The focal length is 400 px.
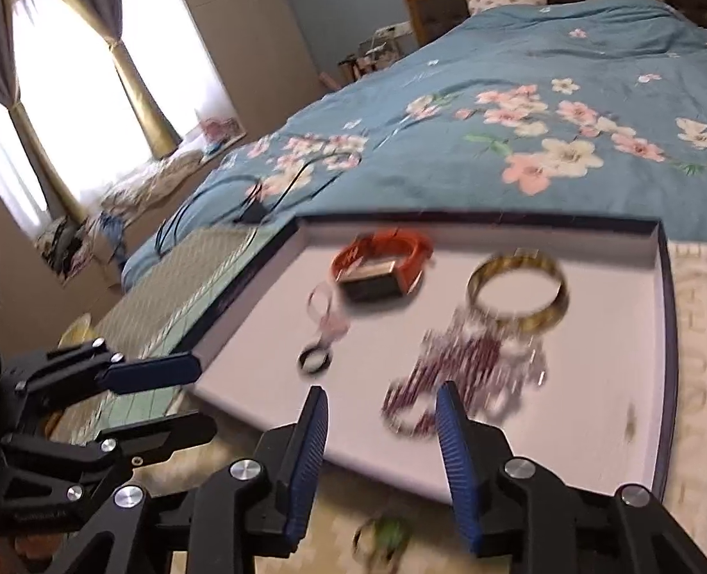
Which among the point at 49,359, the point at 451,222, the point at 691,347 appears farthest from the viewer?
the point at 451,222

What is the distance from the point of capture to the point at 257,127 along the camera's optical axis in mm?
2444

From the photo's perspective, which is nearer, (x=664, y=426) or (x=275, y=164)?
(x=664, y=426)

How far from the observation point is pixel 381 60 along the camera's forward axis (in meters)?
2.230

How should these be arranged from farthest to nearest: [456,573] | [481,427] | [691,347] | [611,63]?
[611,63] > [691,347] > [456,573] > [481,427]

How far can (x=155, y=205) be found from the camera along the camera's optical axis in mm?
2004

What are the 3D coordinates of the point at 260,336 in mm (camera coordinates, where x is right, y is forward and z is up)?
(-71, 292, -37)

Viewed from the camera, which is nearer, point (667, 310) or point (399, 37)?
point (667, 310)

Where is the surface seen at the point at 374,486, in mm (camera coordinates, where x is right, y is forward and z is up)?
(9, 173, -96)

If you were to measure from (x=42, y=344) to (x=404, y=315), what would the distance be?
2136 millimetres

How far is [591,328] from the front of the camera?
0.617ft

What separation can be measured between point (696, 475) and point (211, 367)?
0.316 metres

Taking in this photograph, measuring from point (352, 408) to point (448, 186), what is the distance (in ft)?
1.160

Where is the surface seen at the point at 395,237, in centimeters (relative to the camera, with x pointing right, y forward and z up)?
(3.2, 29.3, 3.7)

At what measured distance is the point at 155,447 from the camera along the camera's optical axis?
143mm

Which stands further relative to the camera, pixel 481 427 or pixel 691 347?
pixel 691 347

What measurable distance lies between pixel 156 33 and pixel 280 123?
114.7cm

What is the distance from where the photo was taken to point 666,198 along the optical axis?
1.087 ft

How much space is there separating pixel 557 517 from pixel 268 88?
111.51 inches

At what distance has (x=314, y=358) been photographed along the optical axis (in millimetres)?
252

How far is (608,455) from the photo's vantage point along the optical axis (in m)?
0.136

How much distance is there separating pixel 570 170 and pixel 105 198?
238.8 cm

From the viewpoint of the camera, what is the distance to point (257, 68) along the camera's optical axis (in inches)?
91.55
